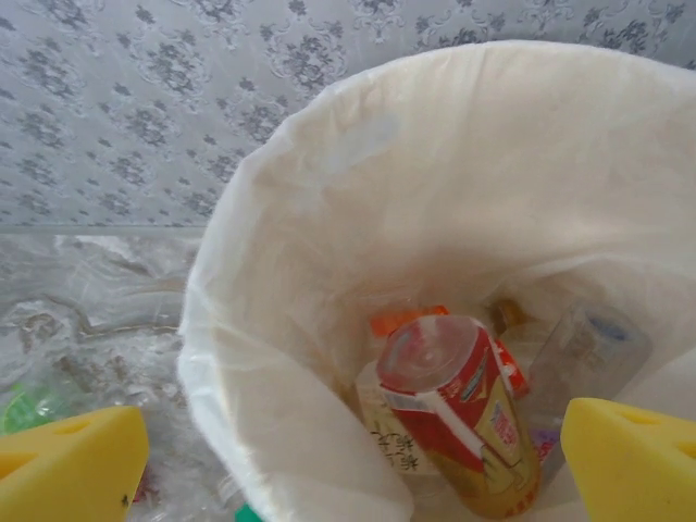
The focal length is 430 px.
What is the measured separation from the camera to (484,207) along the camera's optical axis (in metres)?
0.318

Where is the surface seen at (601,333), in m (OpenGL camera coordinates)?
(0.186, -0.053, -0.310)

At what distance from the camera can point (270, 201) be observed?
202 mm

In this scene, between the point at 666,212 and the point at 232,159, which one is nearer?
the point at 666,212

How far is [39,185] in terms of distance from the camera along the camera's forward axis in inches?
20.23

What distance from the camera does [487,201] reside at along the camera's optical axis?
315mm

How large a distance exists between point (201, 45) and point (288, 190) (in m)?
0.196

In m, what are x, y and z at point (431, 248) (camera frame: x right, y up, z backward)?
(0.068, 0.011, -0.356)

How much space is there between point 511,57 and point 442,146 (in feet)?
0.217

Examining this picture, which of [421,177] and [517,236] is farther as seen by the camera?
[517,236]

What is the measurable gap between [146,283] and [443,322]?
39.8 cm

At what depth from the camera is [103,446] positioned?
0.079 m

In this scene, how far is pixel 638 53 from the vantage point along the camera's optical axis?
1.023ft

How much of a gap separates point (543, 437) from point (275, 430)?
0.249m

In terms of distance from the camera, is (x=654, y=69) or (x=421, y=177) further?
(x=421, y=177)

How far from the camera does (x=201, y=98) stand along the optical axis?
37.8 centimetres

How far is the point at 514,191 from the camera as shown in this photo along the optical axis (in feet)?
0.993
